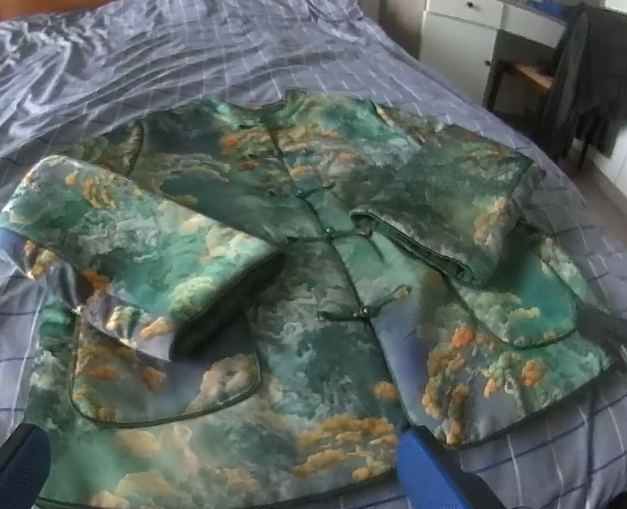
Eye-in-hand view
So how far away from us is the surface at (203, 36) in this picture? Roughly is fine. 46in
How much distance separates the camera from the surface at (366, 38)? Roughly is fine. 48in
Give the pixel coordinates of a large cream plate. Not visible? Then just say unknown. unknown
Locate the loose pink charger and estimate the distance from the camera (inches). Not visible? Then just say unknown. unknown
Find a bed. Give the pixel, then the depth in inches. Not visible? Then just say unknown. (158, 55), 39in
